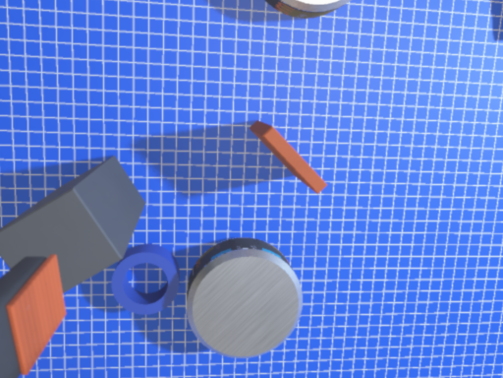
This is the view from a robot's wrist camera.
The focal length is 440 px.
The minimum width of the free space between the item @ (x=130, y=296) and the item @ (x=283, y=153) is 108 mm.
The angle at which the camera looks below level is 76 degrees.
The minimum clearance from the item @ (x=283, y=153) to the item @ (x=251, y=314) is 55 mm.
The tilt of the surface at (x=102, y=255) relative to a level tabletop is 0 degrees.
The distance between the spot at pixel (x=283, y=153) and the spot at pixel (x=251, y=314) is 125 mm.
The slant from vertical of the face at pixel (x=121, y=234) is 0 degrees.
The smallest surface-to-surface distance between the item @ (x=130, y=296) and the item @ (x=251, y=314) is 7 mm.
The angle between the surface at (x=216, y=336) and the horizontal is 0 degrees.
